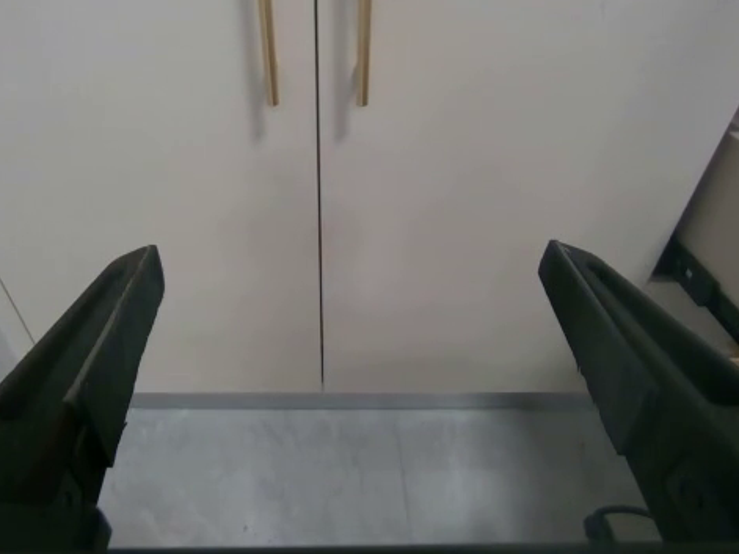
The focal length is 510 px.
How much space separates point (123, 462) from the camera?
2.536 ft

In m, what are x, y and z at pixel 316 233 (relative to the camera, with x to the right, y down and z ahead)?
(-0.064, -0.051, 0.586)

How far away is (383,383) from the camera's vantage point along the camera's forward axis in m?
0.781

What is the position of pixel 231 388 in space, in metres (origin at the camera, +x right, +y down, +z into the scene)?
(-0.212, 0.170, 0.755)

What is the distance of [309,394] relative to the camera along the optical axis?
0.862 metres

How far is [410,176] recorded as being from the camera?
1.800ft

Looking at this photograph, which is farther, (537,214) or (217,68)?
(537,214)

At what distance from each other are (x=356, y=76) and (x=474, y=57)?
0.108 m

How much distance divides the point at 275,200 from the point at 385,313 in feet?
0.731

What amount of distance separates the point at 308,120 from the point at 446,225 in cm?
20.0

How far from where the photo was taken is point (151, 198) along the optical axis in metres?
0.531

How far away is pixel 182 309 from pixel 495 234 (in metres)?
0.399

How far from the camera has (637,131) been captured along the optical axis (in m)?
0.537

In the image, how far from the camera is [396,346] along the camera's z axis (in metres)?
0.726

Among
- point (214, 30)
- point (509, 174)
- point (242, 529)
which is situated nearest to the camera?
point (214, 30)

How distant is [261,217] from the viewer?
1.849 ft

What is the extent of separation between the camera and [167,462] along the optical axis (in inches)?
30.92

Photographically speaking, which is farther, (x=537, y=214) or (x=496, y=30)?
(x=537, y=214)

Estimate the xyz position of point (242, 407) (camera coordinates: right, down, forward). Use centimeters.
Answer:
(-22.6, 22.9, 87.5)

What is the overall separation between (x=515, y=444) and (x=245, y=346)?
483 millimetres

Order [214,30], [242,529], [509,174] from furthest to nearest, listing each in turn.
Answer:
[242,529], [509,174], [214,30]

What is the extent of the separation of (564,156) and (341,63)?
9.85 inches

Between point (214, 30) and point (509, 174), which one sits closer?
point (214, 30)
